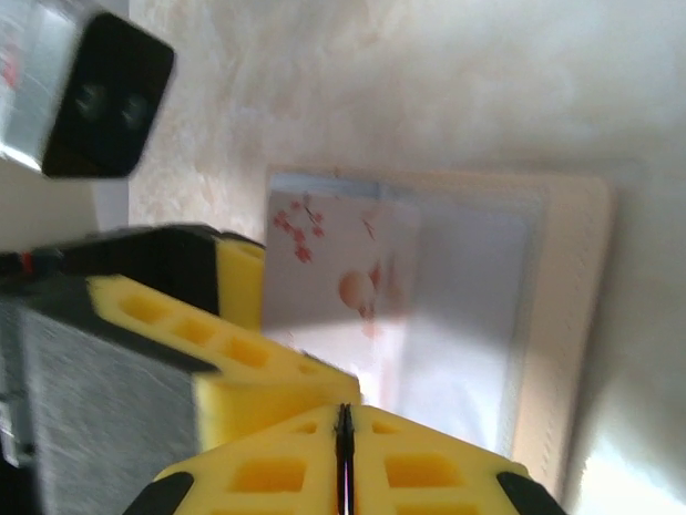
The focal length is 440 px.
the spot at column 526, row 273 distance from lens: 4.3in
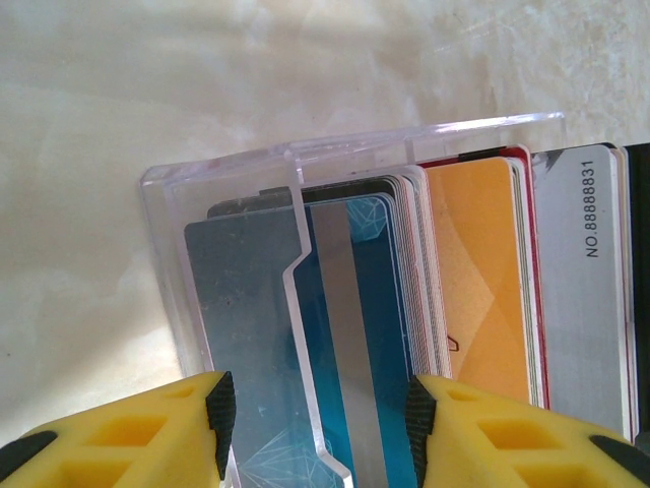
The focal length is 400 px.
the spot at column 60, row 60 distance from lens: 3.8in
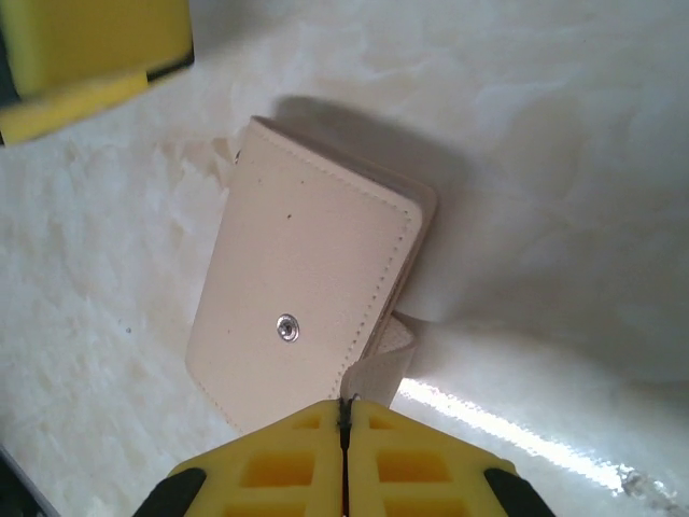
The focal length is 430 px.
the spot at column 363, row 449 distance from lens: 2.7in
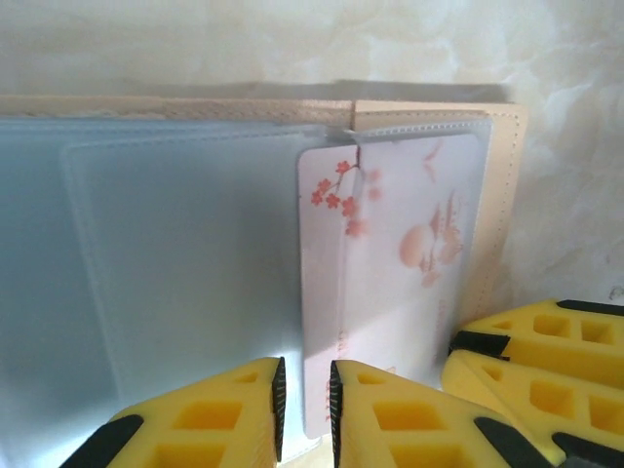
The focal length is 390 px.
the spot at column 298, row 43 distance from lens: 3.5in
